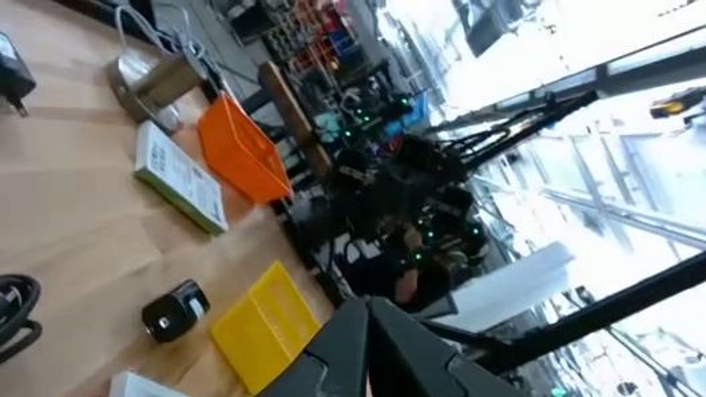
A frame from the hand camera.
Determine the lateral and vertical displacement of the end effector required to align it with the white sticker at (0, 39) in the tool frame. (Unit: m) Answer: left 0.232 metres / up 0.086 metres
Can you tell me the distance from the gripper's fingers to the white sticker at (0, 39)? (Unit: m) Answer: 0.327 metres
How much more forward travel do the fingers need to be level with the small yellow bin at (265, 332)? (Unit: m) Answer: 0.229 metres
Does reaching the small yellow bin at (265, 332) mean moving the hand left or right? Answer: left
